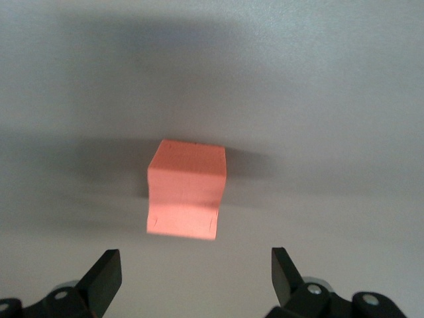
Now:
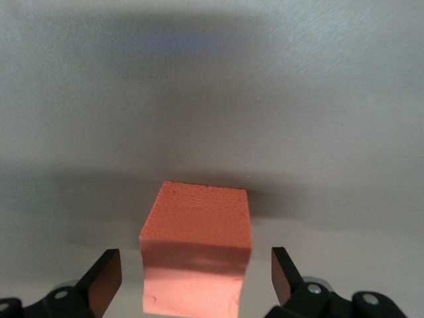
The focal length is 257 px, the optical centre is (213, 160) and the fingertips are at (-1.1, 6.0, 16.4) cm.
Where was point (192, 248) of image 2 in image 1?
[184, 179]
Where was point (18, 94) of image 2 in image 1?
[47, 73]
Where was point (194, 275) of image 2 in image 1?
[185, 201]
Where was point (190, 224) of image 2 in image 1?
[183, 164]
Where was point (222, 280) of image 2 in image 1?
[205, 205]
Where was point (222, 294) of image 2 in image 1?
[205, 216]
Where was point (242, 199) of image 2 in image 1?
[221, 151]
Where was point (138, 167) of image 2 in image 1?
[142, 129]
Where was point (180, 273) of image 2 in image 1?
[175, 199]
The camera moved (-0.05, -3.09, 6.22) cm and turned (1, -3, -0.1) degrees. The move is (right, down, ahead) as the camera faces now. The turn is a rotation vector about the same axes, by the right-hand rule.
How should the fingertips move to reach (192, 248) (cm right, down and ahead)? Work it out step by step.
Match in image 1: (184, 179)
Lens distortion: small
Without the rotation = (184, 179) rotated by (-1, 3, 0.1) degrees = (197, 183)
Disparity in y = 183 − 248 = -65 px
Pixels from centre = 183 − 160 = 23 px
Depth = (focal length × move down − pixels from centre × move ahead) / disparity = (257 × (-3.09) − 23 × 6.22) / (-65) = (-794.13 − 143.06) / (-65) = -937.19 / (-65) = 14.4 cm
Right of the camera = (x − centre x) × depth / focal length = (192 − 213) × 14.4 / 257 = -1.2 cm
Down from the camera = (y − centre y) × depth / focal length = (248 − 160) × 14.4 / 257 = 4.9 cm
From the fingertips = (right, down, depth) − fingertips = (-1.2, 4.9, 14.4) − (-1.1, 6.0, 16.4) = (-0.1, -1.1, -2.0) cm
Would the fingertips close on that exact spot? maybe
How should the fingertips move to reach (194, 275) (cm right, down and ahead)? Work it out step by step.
Match in image 1: (185, 201)
Lens distortion: small
Without the rotation = (185, 201) rotated by (-1, 3, 0.1) degrees = (198, 205)
Disparity in y = 205 − 275 = -70 px
Pixels from centre = 205 − 160 = 45 px
Depth = (focal length × move down − pixels from centre × move ahead) / disparity = (257 × (-3.09) − 45 × 6.22) / (-70) = (-794.13 − 279.9) / (-70) = -1074.03 / (-70) = 15.3 cm
Right of the camera = (x − centre x) × depth / focal length = (194 − 213) × 15.3 / 257 = -1.1 cm
Down from the camera = (y − centre y) × depth / focal length = (275 − 160) × 15.3 / 257 = 6.8 cm
From the fingertips = (right, down, depth) − fingertips = (-1.1, 6.8, 15.3) − (-1.1, 6.0, 16.4) = (0.0, 0.8, -1.1) cm
Would the fingertips close on that exact spot? yes
